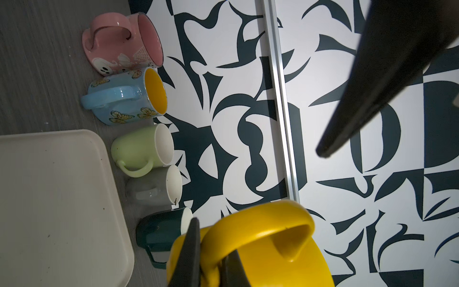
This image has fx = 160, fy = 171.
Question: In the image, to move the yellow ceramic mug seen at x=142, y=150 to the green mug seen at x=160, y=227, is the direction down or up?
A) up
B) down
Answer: B

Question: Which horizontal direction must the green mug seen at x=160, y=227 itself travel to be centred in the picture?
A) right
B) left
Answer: A

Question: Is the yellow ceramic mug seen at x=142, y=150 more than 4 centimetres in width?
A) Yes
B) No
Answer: A

